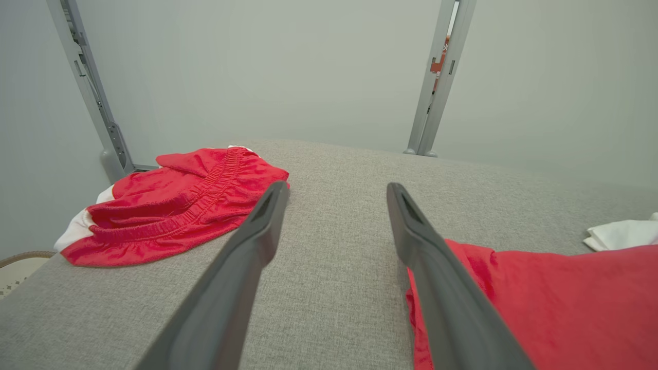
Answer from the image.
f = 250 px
Prompt: Which is closer to the camera if you compare the red shorts near column 180, row 201 and point column 606, row 152?
Response: the red shorts near column 180, row 201

Prompt: From where this photo was taken, how far away is point column 160, row 268 (centimeters)?
Response: 21.6 centimetres

Prompt: Which is farther from the spot the photo was taken from, point column 314, row 82 or point column 321, row 357?
Response: point column 314, row 82

